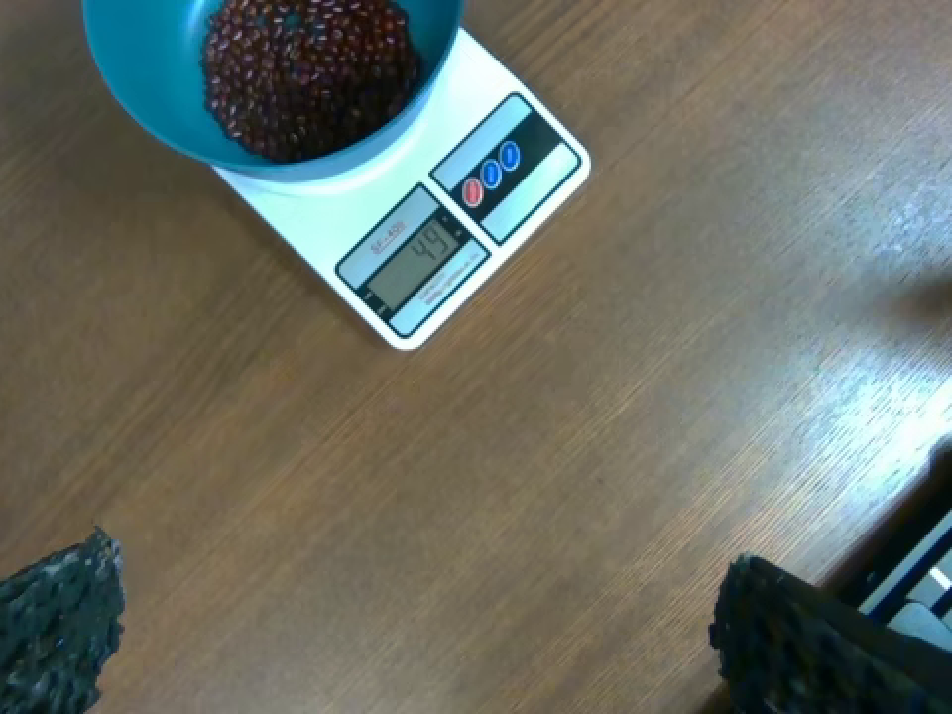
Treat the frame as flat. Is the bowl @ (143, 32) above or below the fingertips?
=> In the frame, the bowl @ (143, 32) is above the fingertips.
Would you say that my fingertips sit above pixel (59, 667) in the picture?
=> Yes.
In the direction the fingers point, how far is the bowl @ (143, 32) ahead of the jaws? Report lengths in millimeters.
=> Something like 273 mm.
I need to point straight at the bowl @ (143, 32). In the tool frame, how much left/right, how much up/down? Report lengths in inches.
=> Move 5.4 in left and 3.1 in up.
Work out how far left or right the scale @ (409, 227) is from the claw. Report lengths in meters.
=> Best guess: 0.011 m left.
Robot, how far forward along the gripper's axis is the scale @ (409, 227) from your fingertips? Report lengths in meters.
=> Approx. 0.276 m.
